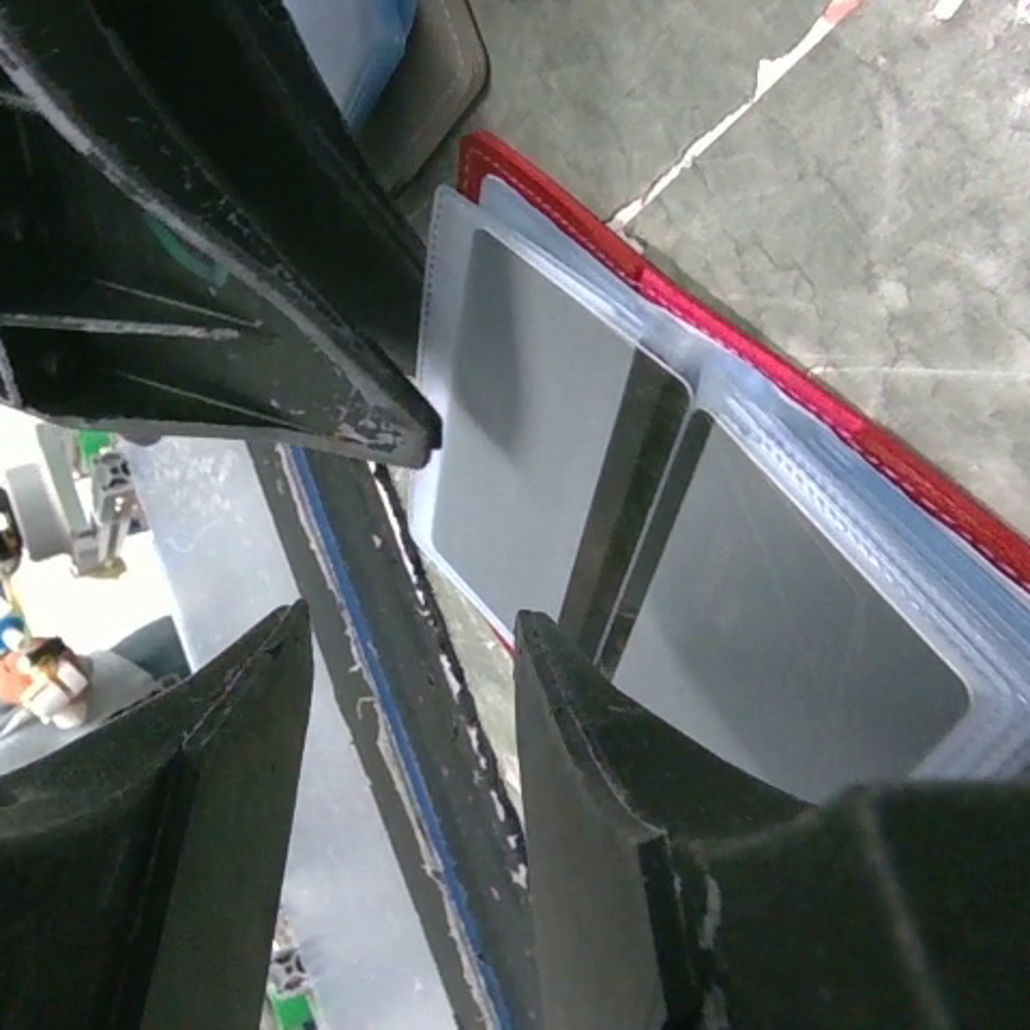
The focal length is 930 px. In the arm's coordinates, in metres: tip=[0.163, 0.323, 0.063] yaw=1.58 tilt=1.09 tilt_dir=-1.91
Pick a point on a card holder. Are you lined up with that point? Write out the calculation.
Card holder: at (1020, 576)
Where the gripper would land if it went straight down: (615, 556)
Gap right in the picture ≈ 0.059 m
Gap up in the picture ≈ 0.030 m, ignoring height (the point only appears below the landing spot because of the viewpoint)
Picture right, in the arm's axes = (cos(yaw), sin(yaw)) = (cos(1.58), sin(1.58)) = (-0.009, 1.000)
Picture up, in the arm's axes = (-sin(yaw), cos(yaw)) = (-1.000, -0.009)
Move = gap right × picture right + gap up × picture up = 0.059 × (-0.009, 1.000) + 0.030 × (-1.000, -0.009) = (-0.031, 0.059) m
Target = tip + move = (0.163, 0.323) + (-0.031, 0.059) = (0.132, 0.382) m
Distance to move = √((-0.031)² + 0.059²) = 0.067 m
Lined up (within 0.02 m)? 0.067 ≥ 0.02, so no
